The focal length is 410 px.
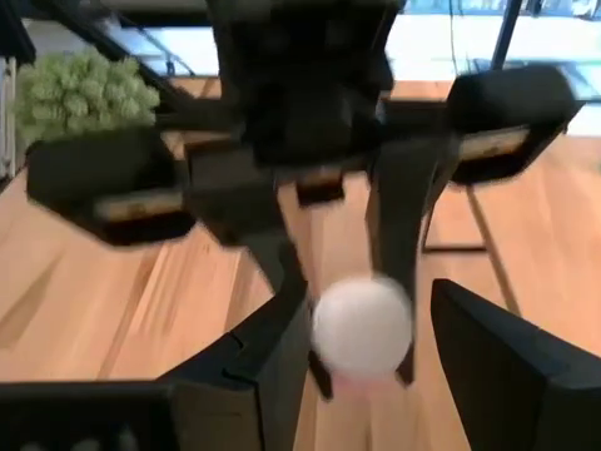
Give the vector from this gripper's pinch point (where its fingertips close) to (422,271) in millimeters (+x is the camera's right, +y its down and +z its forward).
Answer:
(108, 30, 310)

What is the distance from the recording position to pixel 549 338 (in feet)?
0.221

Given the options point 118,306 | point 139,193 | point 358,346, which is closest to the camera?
point 358,346

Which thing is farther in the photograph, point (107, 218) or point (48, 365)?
point (48, 365)

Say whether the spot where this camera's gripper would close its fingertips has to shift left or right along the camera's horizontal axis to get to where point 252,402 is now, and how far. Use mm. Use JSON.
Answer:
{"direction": "left", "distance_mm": 27}

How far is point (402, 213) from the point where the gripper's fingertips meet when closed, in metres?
0.045

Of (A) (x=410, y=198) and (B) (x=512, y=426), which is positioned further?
(A) (x=410, y=198)

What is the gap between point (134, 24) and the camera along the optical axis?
0.882m

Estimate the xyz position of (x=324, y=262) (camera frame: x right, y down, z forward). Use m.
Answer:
(0.027, 0.039, 0.433)

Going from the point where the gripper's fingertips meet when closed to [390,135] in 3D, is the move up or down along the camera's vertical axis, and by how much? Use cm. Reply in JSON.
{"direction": "up", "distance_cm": 5.1}

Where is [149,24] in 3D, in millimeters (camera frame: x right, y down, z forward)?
(-316, -424, 883)

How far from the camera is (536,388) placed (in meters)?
0.057

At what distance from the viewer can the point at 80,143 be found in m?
0.126

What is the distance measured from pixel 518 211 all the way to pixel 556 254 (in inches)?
1.62

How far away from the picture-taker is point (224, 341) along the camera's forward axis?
0.236 feet

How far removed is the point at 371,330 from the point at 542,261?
184mm

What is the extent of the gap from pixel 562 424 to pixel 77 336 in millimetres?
416

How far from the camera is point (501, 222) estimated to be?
25.7 centimetres

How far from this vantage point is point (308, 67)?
5.53 inches

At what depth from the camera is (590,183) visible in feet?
0.929

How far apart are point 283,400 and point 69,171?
9.3 cm

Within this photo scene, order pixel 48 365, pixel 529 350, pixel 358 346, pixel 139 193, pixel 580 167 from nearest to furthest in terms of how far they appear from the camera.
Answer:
pixel 529 350 < pixel 358 346 < pixel 139 193 < pixel 580 167 < pixel 48 365

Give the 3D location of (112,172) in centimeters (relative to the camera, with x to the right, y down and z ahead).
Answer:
(-5.5, -1.6, 12.4)

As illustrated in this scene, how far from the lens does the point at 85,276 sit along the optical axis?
1.426 feet

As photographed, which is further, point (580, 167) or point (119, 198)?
point (580, 167)

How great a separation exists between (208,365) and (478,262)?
0.414m

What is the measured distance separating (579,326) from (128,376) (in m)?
0.338
